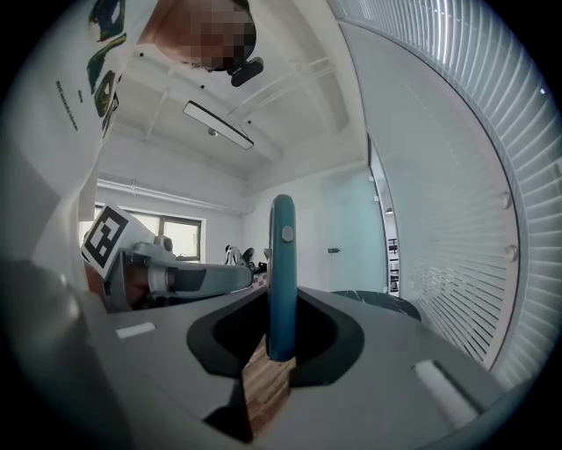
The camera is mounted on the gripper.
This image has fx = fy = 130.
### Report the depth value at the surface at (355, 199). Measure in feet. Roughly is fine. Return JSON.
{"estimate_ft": 7}

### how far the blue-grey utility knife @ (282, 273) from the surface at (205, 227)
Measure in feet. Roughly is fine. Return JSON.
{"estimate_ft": 11}

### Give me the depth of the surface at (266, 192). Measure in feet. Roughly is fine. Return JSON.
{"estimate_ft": 11}

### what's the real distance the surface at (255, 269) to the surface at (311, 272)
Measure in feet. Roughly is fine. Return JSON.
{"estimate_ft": 4}

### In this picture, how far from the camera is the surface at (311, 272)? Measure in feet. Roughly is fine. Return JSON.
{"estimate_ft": 8}

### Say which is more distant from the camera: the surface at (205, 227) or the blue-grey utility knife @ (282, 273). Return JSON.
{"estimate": "surface at (205, 227)"}

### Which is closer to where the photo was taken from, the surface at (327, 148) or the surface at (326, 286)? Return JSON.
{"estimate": "surface at (326, 286)"}

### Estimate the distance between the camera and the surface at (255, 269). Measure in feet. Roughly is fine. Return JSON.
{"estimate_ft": 6}

